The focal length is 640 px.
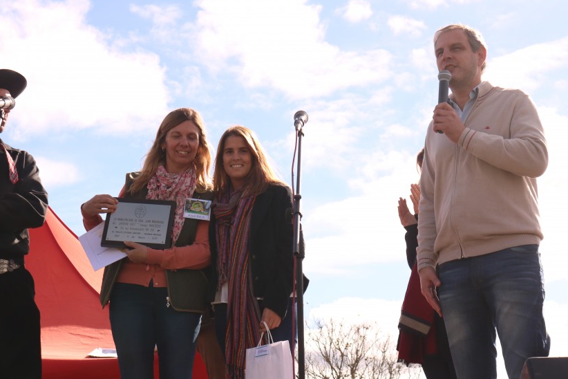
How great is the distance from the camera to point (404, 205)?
13.1 feet

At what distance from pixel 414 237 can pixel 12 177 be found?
2.29 m

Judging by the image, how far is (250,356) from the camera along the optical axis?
2.91 m

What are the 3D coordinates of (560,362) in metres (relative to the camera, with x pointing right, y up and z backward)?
(0.77, -0.48, -1.78)

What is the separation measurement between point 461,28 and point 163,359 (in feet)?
6.89

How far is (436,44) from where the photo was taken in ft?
9.32

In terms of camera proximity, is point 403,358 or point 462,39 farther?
point 403,358

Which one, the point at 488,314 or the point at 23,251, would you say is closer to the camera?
the point at 488,314

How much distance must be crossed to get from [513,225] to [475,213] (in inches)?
6.1

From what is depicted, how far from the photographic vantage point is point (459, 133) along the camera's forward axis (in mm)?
2476

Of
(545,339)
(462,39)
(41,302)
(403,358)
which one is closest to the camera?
(545,339)

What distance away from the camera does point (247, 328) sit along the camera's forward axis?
322 cm

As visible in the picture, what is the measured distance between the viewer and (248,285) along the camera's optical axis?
3.28 metres

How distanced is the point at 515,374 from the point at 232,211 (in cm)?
173

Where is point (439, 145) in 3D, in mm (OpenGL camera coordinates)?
(672, 189, -2743)

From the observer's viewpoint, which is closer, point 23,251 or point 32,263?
point 23,251

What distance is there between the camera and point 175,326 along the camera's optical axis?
10.3 feet

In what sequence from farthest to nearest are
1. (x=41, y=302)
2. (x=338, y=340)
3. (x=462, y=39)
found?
(x=338, y=340), (x=41, y=302), (x=462, y=39)

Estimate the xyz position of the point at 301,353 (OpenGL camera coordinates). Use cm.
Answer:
(7, -66, -256)

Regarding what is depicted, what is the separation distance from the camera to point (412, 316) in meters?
3.39

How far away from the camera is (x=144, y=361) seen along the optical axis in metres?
3.11

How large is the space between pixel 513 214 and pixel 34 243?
13.7 ft

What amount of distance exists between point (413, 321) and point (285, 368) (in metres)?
0.91
